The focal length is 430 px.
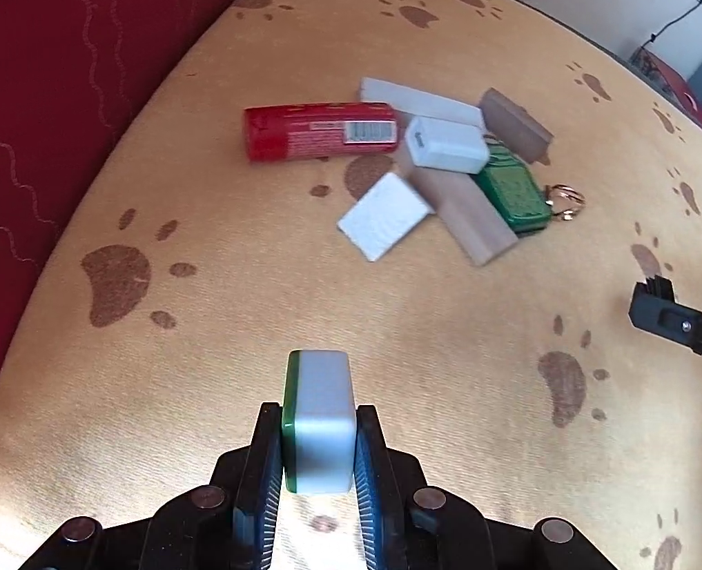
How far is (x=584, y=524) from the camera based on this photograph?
0.197 m

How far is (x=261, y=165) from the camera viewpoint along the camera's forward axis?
0.240m

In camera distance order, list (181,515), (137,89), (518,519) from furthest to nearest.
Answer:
(137,89), (518,519), (181,515)

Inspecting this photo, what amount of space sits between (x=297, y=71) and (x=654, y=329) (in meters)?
0.287

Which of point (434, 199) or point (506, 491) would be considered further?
point (434, 199)

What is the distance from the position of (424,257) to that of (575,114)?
25.9cm

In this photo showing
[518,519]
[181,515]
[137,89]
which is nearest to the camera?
[181,515]

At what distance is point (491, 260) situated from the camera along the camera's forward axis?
24.7 cm

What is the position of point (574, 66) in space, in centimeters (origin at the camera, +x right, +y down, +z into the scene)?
(26.4, -25.5, 39.9)

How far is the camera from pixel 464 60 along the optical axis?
0.337m

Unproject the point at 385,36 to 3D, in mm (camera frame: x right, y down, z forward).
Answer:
(34, -217, 326)

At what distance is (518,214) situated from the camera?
0.808 feet

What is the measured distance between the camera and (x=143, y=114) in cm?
23.8

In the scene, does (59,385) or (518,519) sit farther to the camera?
(518,519)

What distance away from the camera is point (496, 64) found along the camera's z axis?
34.8cm

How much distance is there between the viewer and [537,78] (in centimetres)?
35.8

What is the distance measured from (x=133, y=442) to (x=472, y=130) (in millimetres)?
254

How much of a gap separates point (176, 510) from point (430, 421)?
15.4 cm

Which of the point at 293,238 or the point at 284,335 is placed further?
the point at 293,238

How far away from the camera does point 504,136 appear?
296 millimetres

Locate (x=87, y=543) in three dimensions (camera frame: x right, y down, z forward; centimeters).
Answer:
(-4.8, 4.8, 5.7)

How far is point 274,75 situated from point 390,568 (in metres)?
0.298
